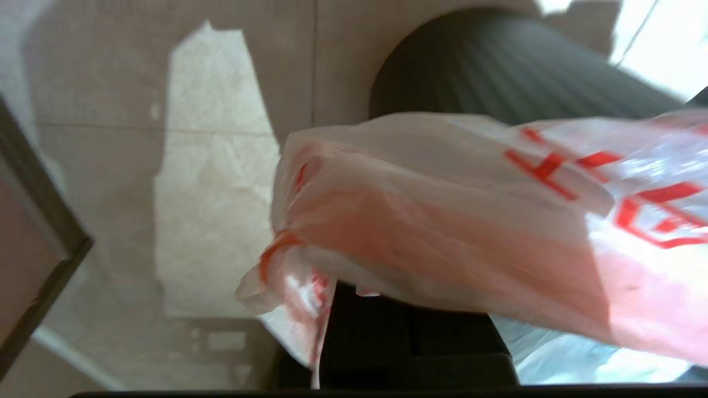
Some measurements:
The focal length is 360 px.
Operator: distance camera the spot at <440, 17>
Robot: approximately 32.5 centimeters
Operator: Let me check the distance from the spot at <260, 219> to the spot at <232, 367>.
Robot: approximately 43.1 centimeters
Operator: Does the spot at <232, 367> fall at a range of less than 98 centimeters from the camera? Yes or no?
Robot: yes
